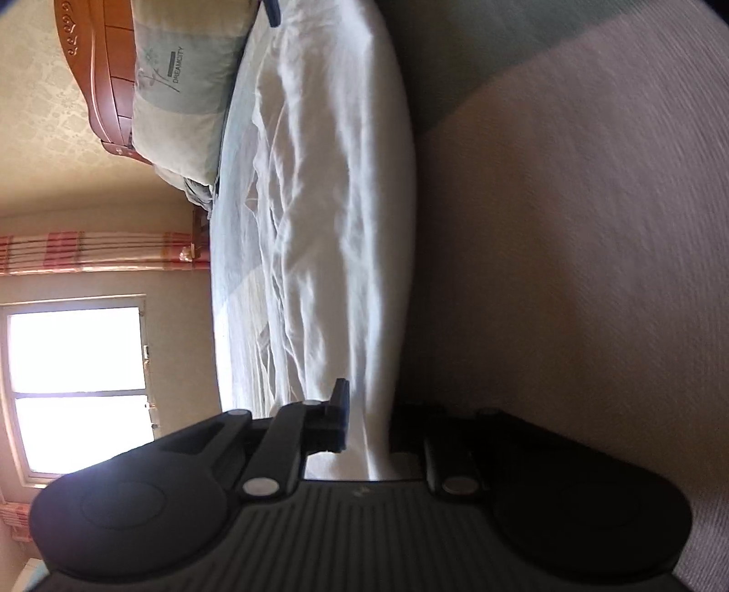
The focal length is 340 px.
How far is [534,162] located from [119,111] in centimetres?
154.6

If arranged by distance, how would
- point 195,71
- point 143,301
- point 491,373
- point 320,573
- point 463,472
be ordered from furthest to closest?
point 143,301 → point 195,71 → point 491,373 → point 463,472 → point 320,573

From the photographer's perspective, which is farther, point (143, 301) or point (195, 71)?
point (143, 301)

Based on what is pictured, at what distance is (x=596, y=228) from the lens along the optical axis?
60mm

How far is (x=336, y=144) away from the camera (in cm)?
15.4

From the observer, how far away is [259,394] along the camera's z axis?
401 millimetres

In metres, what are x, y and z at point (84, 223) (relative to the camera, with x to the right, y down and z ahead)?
(-1.992, -0.601, 1.794)

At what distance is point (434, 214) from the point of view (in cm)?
10.8

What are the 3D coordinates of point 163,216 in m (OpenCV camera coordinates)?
(-1.421, -0.654, 2.096)

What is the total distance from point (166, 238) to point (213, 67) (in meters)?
1.775

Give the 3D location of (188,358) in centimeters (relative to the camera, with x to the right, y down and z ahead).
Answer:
(-120.7, 36.2, 215.5)

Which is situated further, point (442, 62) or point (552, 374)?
point (442, 62)

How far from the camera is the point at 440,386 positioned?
11.0cm

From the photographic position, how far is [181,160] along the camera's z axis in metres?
0.840

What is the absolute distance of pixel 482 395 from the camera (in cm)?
9.4

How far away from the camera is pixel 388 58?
10.1 cm

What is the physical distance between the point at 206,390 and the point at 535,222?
2.472 metres

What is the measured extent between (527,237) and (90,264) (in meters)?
2.512

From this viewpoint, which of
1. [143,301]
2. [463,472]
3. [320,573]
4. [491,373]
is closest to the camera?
[320,573]

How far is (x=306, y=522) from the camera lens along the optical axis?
50mm

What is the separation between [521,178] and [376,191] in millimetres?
45

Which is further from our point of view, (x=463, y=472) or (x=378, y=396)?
(x=378, y=396)

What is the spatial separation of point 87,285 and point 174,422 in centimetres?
118.3
